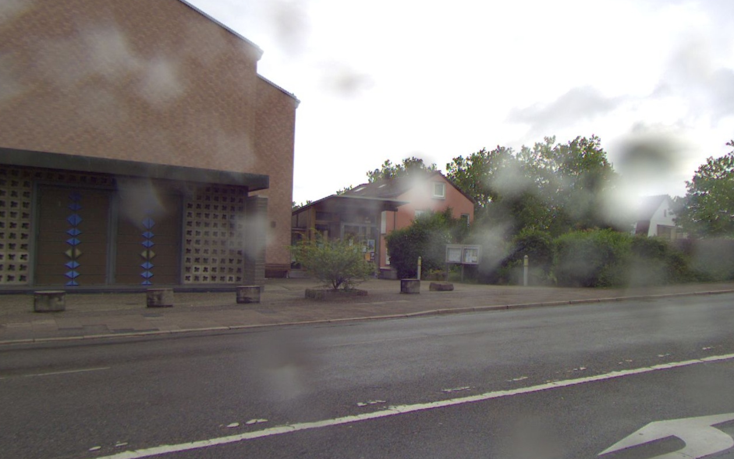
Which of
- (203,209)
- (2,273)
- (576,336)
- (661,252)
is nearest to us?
(576,336)

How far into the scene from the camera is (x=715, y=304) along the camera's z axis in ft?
45.7

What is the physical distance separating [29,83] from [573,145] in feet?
180

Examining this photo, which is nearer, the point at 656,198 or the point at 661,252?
the point at 661,252

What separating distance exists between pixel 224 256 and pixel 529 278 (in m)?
11.9

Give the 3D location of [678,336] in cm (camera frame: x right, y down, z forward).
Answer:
(481, 159, 874)

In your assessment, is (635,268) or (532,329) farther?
(635,268)

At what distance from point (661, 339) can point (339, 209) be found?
2320 cm

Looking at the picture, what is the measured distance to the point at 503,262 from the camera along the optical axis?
2585 centimetres

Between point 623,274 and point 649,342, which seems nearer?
point 649,342

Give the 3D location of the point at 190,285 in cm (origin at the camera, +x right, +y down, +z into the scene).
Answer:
(-577, 175, 1886)

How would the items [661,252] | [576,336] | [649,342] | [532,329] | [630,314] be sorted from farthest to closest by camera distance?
[661,252], [630,314], [532,329], [576,336], [649,342]

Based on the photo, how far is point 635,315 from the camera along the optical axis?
37.9 feet

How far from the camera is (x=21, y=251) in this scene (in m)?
17.4

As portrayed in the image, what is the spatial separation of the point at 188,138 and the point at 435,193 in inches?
1296

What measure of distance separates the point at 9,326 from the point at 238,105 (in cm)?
1626

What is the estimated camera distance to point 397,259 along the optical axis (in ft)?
101

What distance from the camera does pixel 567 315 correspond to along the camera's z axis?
38.1 ft

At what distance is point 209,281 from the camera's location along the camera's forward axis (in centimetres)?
1954

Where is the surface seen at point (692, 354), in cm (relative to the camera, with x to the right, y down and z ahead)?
(416, 154, 723)

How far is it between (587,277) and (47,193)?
61.2 ft

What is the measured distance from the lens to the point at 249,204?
20.6 m

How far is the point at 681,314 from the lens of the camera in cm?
1173
